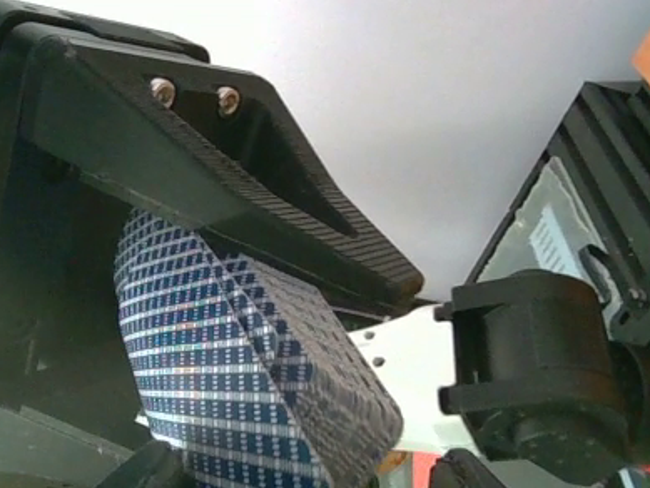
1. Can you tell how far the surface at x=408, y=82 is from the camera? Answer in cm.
55.8
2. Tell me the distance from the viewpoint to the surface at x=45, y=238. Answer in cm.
13.8
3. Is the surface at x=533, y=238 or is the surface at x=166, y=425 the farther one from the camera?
surface at x=533, y=238
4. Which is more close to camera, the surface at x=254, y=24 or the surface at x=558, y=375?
surface at x=558, y=375
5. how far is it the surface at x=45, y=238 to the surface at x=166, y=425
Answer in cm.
6.1
